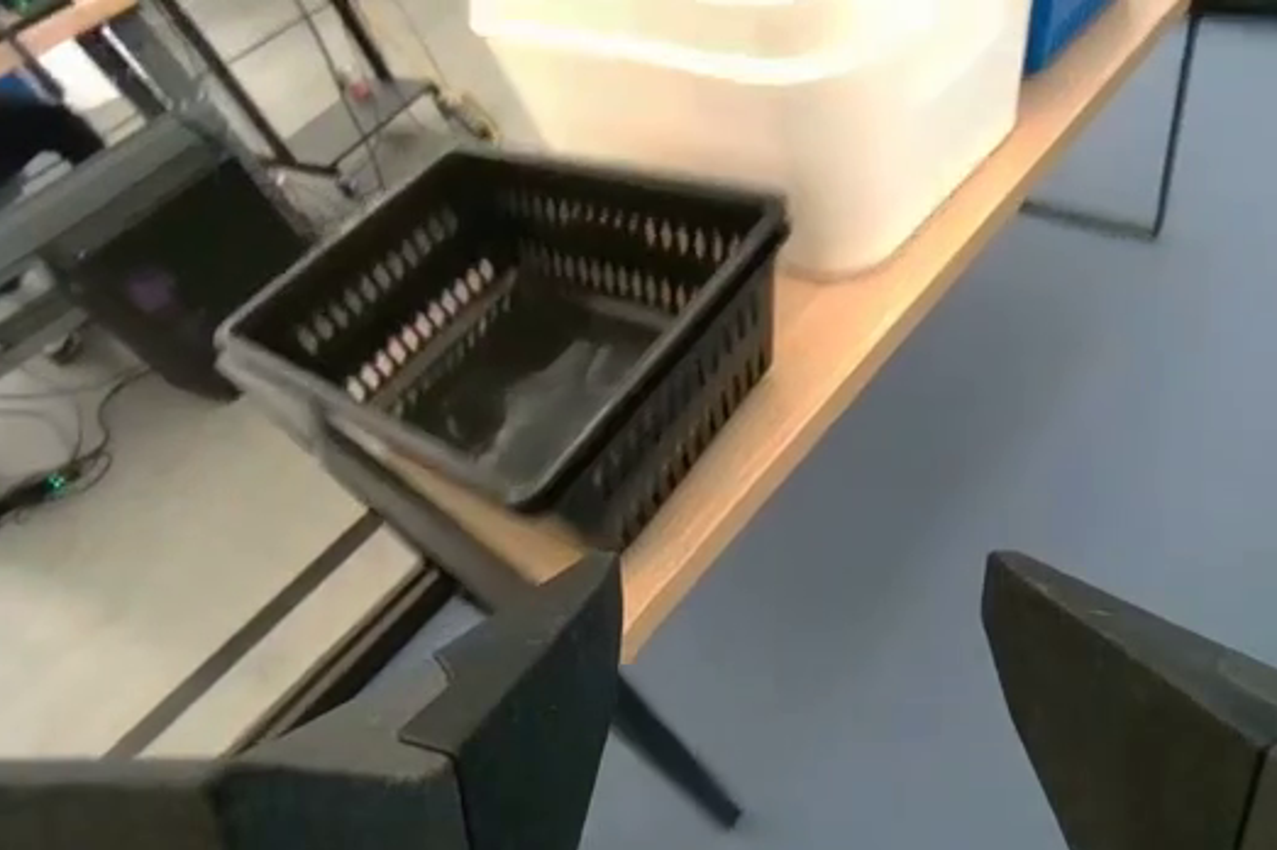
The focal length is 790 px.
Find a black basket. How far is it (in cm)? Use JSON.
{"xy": [521, 330], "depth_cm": 30.2}
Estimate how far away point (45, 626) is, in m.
1.792
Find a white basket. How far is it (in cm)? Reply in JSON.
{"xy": [858, 123], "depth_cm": 23.4}
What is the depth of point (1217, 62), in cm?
57.0
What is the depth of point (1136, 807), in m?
0.073
